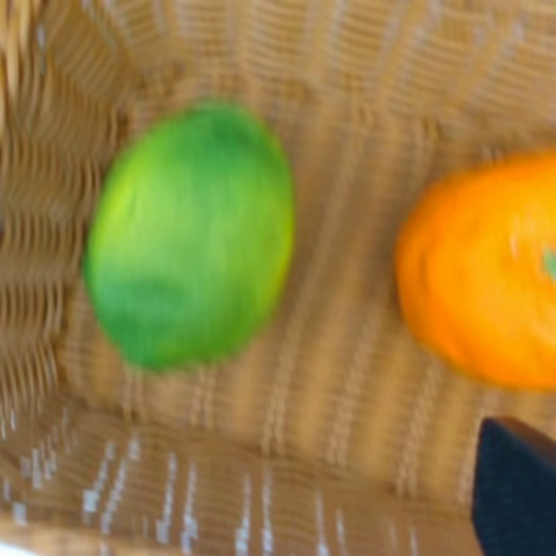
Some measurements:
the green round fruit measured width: 6.1 centimetres
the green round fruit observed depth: 19.2 centimetres
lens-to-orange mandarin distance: 19.1 centimetres
